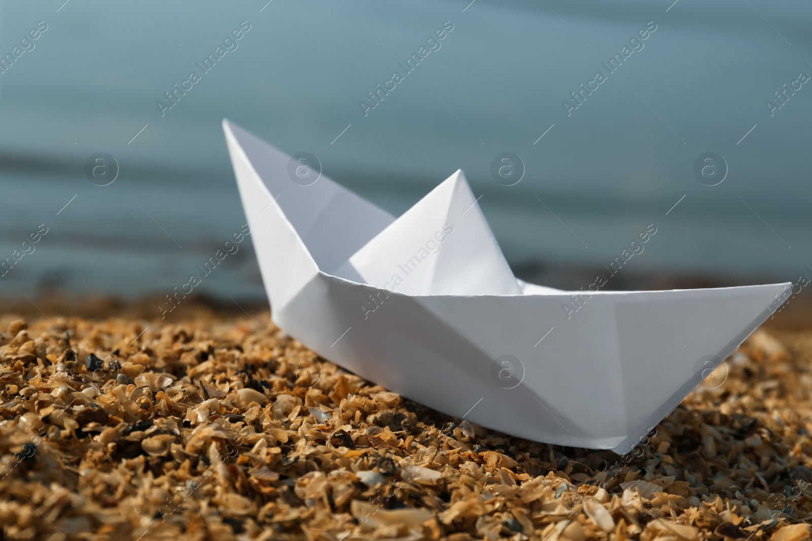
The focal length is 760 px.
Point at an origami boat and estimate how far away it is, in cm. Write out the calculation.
Pixel: (475, 311)
Edges: (251, 233), (698, 384)
Apparent span = √((698 - 251)² + (384 - 233)²) = 472 px
True span ≈ 14.5 cm
Depth = focal length × true span / apparent span = 760 × 14.5 / 472 = 23.3 cm
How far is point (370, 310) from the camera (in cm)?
23.5
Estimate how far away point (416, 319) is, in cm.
22.6
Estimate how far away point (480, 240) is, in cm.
25.6
